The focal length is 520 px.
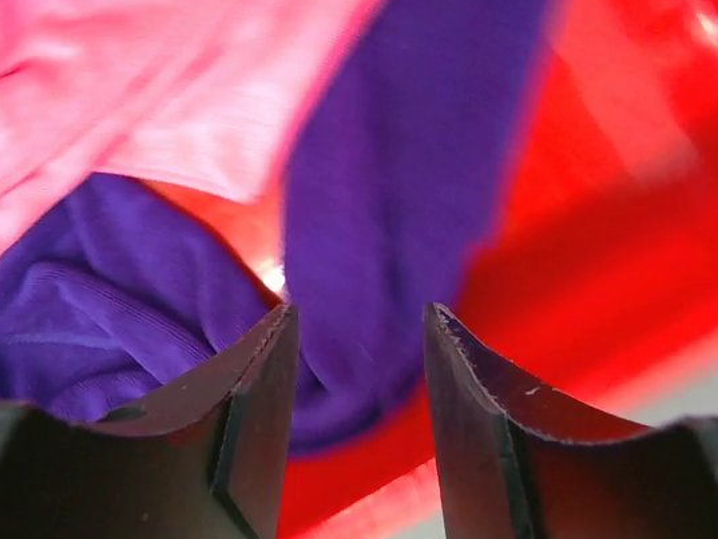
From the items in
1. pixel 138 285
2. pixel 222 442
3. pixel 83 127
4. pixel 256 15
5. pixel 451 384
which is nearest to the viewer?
pixel 222 442

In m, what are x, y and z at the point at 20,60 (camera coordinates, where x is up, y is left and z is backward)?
(0.089, 0.144, -0.215)

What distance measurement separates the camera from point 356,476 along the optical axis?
0.211 m

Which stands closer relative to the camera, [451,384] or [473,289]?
[451,384]

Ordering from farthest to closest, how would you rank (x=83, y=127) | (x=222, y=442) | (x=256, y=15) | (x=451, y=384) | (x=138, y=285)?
(x=138, y=285)
(x=83, y=127)
(x=256, y=15)
(x=451, y=384)
(x=222, y=442)

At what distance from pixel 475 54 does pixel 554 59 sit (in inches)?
1.51

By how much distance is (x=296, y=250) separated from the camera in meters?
0.239

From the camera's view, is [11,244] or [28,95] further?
[11,244]

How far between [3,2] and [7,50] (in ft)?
0.061

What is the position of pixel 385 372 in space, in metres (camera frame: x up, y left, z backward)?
(-0.044, -0.011, -0.225)

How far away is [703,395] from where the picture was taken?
25.7 centimetres

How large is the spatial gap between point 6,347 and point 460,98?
0.837 feet

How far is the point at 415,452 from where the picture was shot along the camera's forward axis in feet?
0.667

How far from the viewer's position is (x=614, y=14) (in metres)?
0.220

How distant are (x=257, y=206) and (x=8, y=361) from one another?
15.5 centimetres

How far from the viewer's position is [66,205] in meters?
0.245

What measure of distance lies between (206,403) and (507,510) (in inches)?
1.78

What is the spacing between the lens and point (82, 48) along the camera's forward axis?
0.212m

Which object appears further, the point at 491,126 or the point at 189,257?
the point at 189,257

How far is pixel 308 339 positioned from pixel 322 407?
0.030 m

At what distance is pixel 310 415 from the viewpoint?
9.02 inches

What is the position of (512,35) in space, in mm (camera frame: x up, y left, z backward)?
(98, -65, -215)

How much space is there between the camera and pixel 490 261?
0.244 meters
